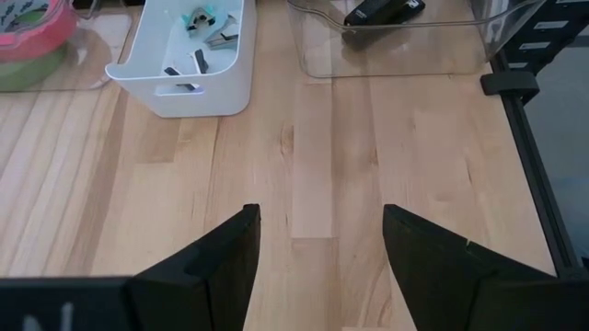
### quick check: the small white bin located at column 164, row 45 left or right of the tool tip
left

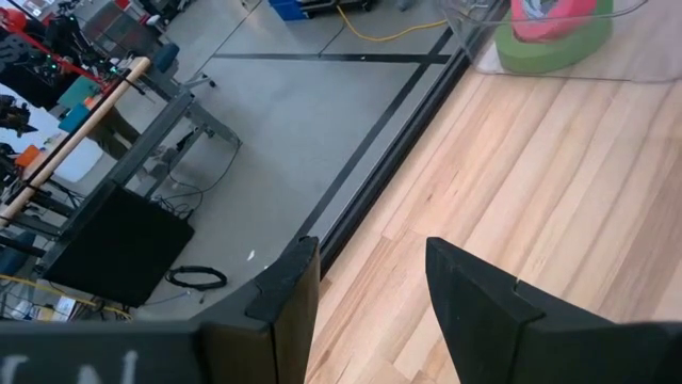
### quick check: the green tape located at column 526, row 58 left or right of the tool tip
right

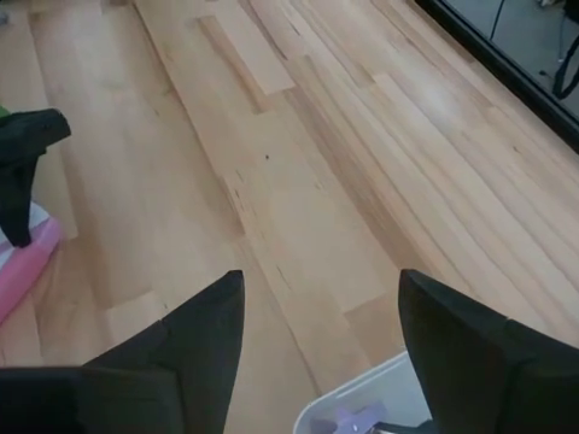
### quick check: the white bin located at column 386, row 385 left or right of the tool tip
right

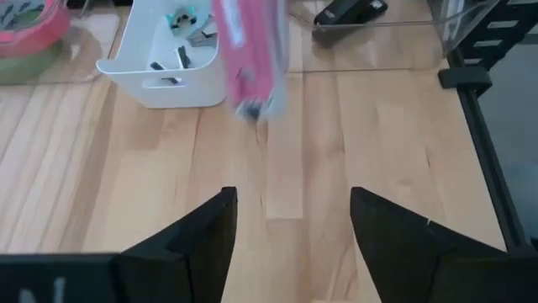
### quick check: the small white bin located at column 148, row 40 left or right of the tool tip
left

